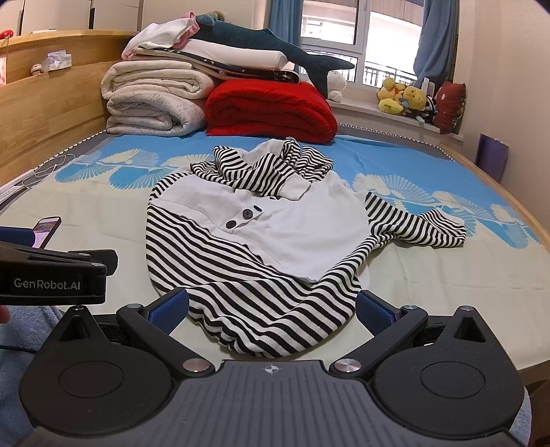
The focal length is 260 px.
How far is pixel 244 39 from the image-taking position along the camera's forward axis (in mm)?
979

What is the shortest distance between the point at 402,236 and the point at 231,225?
1.117ft

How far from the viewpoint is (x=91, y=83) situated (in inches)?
34.73

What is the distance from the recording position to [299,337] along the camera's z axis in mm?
266

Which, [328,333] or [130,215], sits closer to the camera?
[328,333]

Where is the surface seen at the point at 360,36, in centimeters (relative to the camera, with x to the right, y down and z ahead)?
(76.7, -173.9, 174.0)

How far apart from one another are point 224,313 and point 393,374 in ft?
0.900

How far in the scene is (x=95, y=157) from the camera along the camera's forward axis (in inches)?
31.62

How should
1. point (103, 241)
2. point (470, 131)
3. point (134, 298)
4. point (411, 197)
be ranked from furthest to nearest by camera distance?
point (470, 131) > point (411, 197) > point (103, 241) > point (134, 298)

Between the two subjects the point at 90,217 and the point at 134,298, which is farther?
the point at 90,217

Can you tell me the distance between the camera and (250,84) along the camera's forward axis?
0.932 m

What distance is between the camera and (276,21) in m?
1.551

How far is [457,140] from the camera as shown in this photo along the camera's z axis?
1.321 meters

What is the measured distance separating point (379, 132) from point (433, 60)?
100.9 centimetres

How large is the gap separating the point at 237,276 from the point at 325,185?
1.167 ft

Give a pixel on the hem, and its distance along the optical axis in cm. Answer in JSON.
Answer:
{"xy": [272, 327], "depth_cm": 27.2}

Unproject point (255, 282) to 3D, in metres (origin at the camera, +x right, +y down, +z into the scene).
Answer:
(-0.026, 0.069, 0.335)

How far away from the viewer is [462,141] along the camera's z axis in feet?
4.280
